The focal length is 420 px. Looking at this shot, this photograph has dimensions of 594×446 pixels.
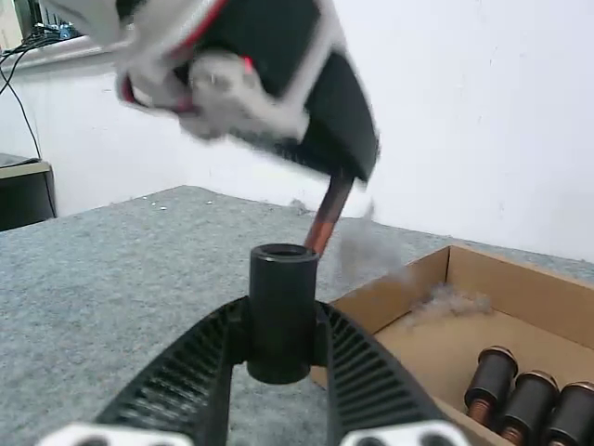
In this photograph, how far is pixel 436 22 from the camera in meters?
0.44

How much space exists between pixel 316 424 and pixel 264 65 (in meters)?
0.18

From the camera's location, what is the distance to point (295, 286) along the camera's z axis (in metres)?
0.11

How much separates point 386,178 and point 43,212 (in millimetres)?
1127

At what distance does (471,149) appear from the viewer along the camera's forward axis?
0.46 m

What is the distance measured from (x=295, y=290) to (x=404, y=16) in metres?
0.44

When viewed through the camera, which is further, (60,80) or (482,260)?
(60,80)

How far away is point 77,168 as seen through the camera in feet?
3.49

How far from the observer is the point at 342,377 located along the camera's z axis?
0.09 metres

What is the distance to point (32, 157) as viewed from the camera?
1.20 m

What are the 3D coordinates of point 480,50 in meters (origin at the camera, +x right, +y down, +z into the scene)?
(0.177, -0.175, 0.425)

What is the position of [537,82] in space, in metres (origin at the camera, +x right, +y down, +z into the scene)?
(0.223, -0.135, 0.402)

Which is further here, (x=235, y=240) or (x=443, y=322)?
(x=235, y=240)

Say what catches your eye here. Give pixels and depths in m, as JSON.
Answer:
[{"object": "black sleeve", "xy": [280, 288], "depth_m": 0.113}]

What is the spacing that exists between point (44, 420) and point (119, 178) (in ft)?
2.62

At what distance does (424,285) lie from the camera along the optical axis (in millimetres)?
350

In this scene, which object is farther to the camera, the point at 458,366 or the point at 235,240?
the point at 235,240

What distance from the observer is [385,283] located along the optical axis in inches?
12.54
